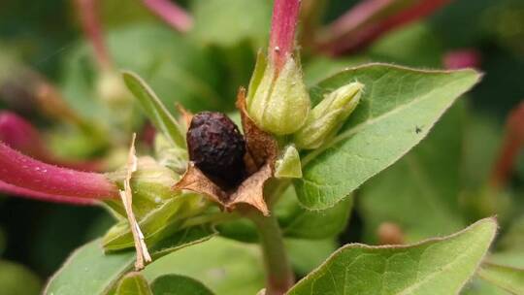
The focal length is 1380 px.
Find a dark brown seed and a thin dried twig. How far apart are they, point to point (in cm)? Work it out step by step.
Dark brown seed: pixel (216, 147), depth ≈ 14.6 cm
Thin dried twig: pixel (129, 211), depth ≈ 14.5 cm
Difference in the image plane ≈ 1.1 cm
Depth difference = 14.6 - 14.5 = 0.1 cm
Distance = sqrt(difference in the image plane^2 + depth difference^2) = sqrt(1.1^2 + 0.1^2) = 1.1 cm
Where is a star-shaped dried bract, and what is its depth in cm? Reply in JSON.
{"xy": [253, 167], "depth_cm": 15.0}
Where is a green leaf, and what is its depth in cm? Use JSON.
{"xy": [376, 126], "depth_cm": 15.0}
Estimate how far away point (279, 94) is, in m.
0.146
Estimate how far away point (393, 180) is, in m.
0.205
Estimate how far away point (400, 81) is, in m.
0.151
